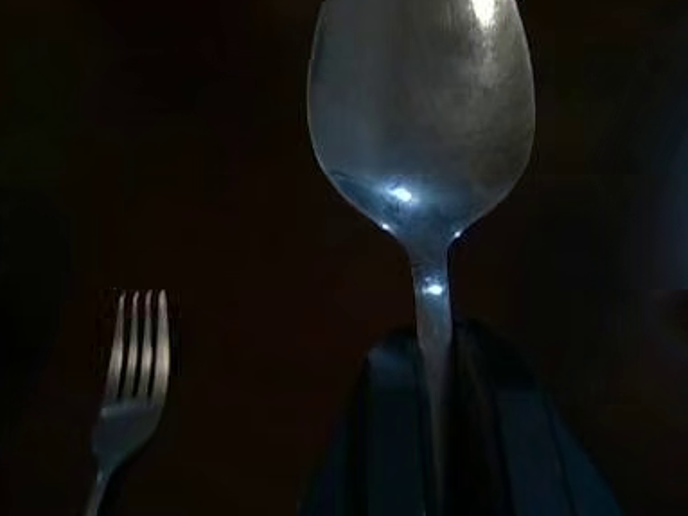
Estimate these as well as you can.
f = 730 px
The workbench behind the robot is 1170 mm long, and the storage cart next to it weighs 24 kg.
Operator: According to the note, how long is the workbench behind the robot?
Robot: 1170 mm
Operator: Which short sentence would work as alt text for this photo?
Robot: A shiny metal spoon and a fork appear against a very dark background.
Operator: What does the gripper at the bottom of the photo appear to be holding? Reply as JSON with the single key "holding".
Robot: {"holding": "spoon"}
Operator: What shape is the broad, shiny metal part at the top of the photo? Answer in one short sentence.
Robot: It is a rounded oval that narrows towards the bottom.
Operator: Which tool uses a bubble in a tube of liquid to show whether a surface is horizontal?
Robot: A spirit level
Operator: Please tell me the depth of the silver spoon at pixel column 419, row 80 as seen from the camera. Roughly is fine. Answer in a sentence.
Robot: Looking through the camera, the silver spoon at pixel column 419, row 80 is about 12cm away.
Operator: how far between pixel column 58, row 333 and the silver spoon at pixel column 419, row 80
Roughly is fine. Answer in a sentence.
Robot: Measured in 3D, the distance from pixel column 58, row 333 to the silver spoon at pixel column 419, row 80 is 17cm.
